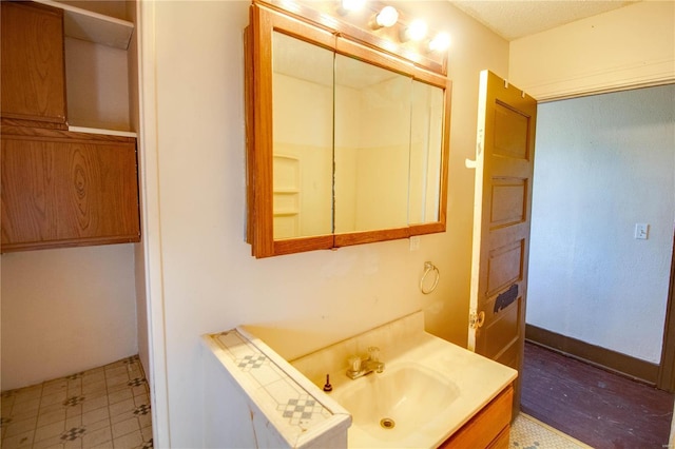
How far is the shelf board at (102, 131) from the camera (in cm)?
86.9
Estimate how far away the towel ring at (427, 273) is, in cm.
165.8
